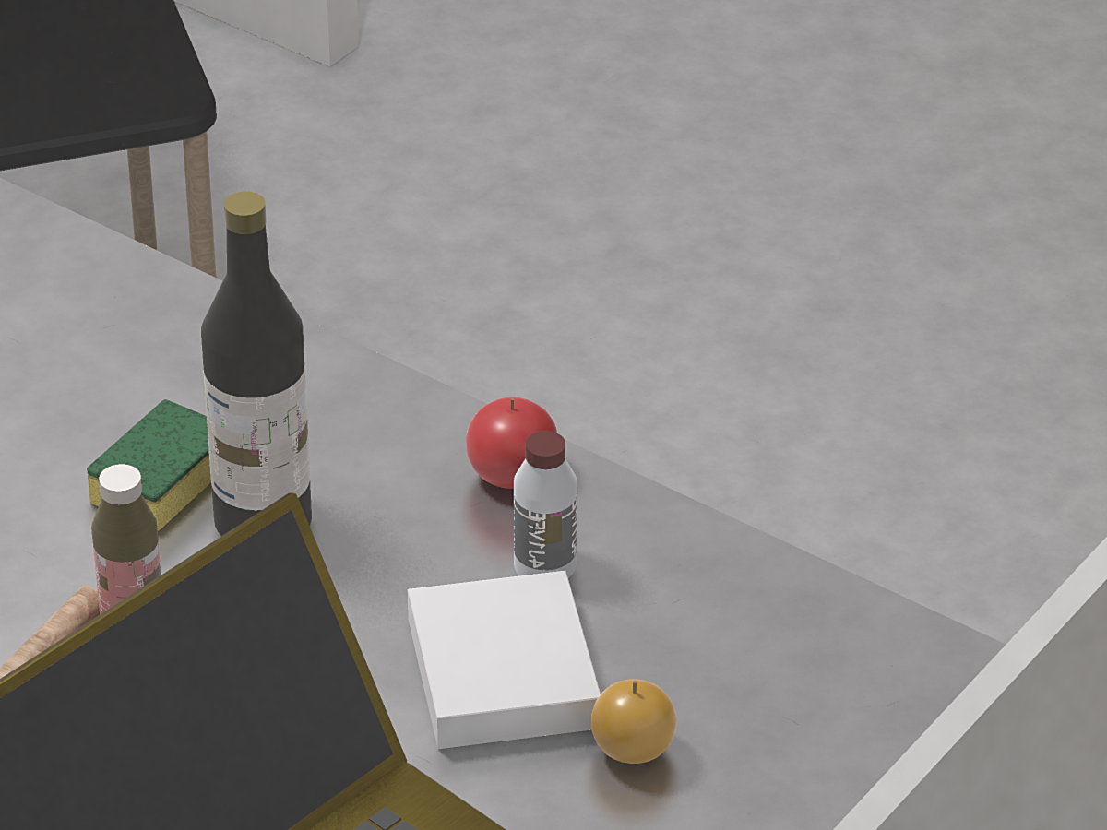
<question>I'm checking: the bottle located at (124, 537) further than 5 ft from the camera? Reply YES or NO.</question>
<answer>YES.</answer>
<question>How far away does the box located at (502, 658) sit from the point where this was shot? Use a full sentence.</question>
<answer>From the lens, the box located at (502, 658) is about 8.9 ft away.</answer>
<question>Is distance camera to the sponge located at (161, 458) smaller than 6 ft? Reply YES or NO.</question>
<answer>NO.</answer>
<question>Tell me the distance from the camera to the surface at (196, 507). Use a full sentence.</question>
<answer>Seen from the camera, the surface at (196, 507) lies at a depth of 9.5 ft.</answer>
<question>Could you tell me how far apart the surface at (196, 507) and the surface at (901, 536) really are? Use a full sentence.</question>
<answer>The estimated distance from the surface at (901, 536) to the surface at (196, 507) is 5.0 ft.</answer>
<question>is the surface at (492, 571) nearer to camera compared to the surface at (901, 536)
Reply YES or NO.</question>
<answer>YES.</answer>
